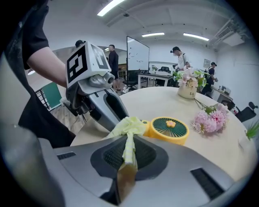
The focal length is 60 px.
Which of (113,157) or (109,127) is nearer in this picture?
(113,157)

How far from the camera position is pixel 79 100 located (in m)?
0.097

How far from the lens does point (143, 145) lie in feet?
0.235

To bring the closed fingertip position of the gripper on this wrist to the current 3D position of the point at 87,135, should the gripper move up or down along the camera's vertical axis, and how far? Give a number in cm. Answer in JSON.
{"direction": "down", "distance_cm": 3.0}

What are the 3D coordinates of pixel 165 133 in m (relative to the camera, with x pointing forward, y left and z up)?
(0.095, -0.061, -0.051)

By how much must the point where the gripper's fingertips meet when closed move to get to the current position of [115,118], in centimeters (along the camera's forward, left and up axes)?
(0.5, 2.2, 2.6)

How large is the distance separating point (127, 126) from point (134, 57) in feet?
6.562

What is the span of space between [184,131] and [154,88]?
42.7 centimetres

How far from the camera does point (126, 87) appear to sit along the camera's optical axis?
6.020 ft

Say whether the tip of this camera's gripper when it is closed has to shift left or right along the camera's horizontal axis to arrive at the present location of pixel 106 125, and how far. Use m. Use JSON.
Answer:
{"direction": "left", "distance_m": 0.037}

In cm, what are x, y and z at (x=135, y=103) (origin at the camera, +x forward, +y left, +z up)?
(27.1, -2.2, 0.4)

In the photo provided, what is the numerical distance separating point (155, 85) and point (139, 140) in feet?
9.681

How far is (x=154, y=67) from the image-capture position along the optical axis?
1.636 m

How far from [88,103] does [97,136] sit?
0.293ft

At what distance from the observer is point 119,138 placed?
3.41 inches

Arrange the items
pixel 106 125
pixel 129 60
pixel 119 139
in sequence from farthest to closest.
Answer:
pixel 129 60, pixel 106 125, pixel 119 139

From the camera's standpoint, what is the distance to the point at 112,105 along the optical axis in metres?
0.167

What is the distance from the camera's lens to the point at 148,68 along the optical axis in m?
2.303

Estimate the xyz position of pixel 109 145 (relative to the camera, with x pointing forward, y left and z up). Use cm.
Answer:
(6.1, 2.4, -4.8)

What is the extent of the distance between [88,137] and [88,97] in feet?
0.368

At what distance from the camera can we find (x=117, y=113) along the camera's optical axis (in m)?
0.165

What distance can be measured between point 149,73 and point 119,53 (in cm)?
482.8

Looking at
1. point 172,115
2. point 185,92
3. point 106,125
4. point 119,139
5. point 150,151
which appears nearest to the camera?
point 150,151

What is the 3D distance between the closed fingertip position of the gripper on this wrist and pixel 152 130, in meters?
0.052

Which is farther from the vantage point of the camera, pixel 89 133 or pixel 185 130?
pixel 89 133

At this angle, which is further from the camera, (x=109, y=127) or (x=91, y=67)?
(x=109, y=127)

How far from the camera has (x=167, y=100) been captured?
0.286 meters
